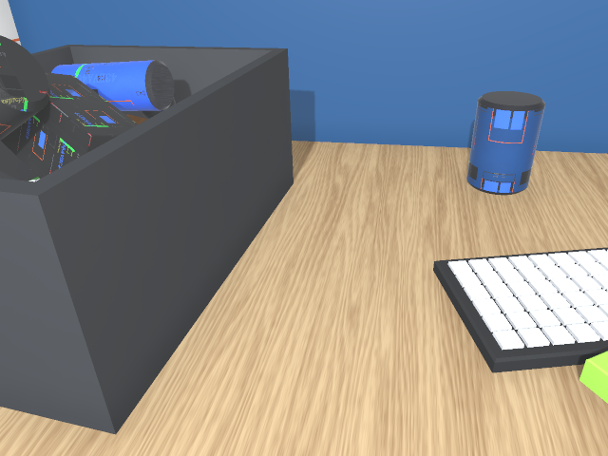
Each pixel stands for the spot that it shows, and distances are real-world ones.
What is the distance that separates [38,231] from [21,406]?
0.16 meters

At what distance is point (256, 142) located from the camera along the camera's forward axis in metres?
0.50

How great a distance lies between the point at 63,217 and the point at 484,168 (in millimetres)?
488

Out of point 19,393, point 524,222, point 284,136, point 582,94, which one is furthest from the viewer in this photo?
point 582,94

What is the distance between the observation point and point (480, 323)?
37.7 cm

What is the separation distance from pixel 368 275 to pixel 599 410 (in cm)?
20.7

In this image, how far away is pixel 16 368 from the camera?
309mm

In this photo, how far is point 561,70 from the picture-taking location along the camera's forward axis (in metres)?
0.67

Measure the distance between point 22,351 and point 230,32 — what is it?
572mm

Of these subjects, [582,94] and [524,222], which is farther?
[582,94]

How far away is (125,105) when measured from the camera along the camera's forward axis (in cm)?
53.9

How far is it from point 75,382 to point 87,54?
472 millimetres

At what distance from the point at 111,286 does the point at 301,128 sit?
0.54 m

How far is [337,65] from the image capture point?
28.51 inches

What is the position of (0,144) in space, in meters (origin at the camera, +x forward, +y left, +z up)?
(0.542, 0.335, 0.092)

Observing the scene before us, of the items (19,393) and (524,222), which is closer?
(19,393)

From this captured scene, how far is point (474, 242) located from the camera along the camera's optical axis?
506 millimetres

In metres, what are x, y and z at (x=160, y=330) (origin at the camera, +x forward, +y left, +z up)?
(0.355, 0.104, -0.074)

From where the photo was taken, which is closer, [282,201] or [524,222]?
[524,222]

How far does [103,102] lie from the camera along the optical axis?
1.535 ft

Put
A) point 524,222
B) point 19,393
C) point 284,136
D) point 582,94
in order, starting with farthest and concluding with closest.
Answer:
point 582,94 > point 284,136 > point 524,222 > point 19,393

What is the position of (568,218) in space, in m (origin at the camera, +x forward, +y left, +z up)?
(0.546, -0.294, 0.011)

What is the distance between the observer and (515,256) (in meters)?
0.46
